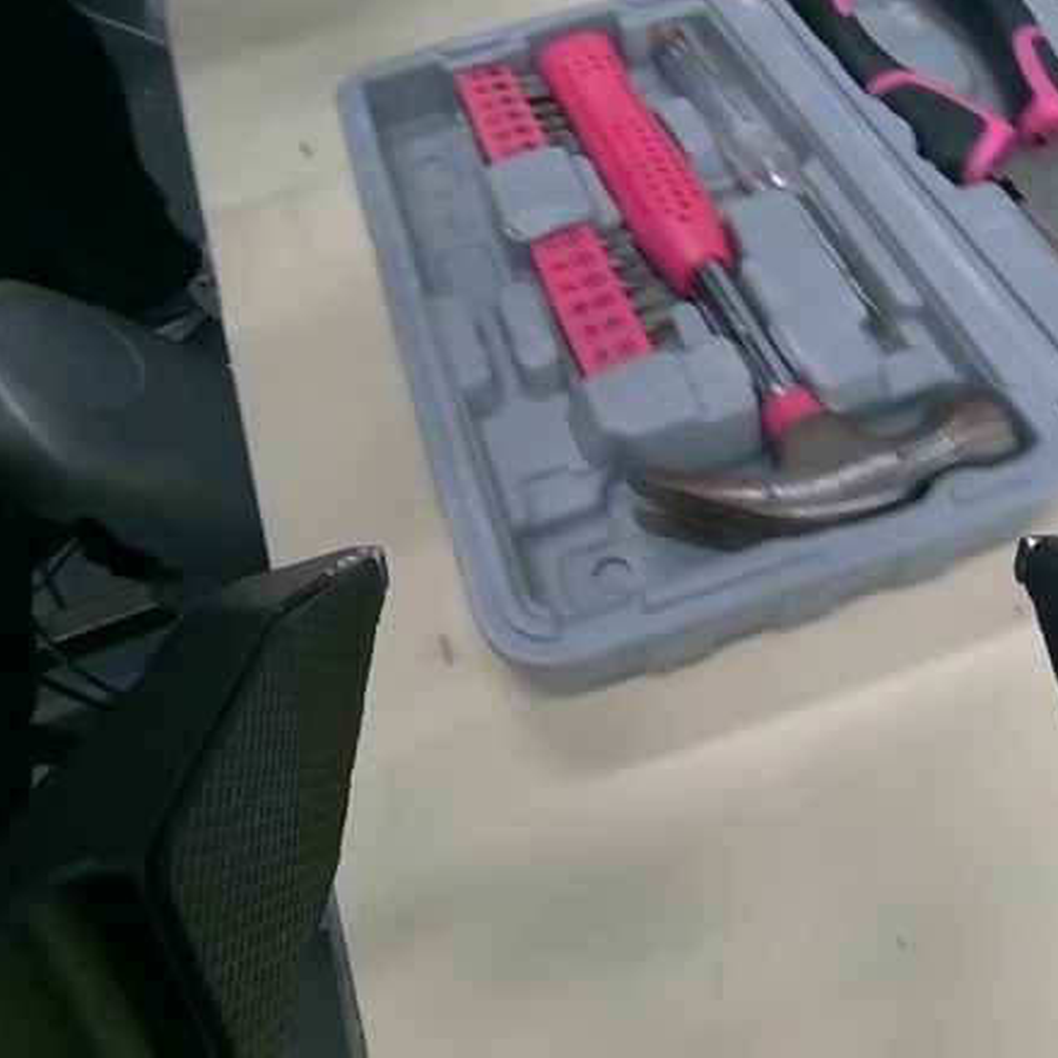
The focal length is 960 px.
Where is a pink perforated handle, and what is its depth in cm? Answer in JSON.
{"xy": [651, 184], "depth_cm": 24.1}
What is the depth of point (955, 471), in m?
0.192
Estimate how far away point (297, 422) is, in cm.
22.9
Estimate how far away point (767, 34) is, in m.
0.278
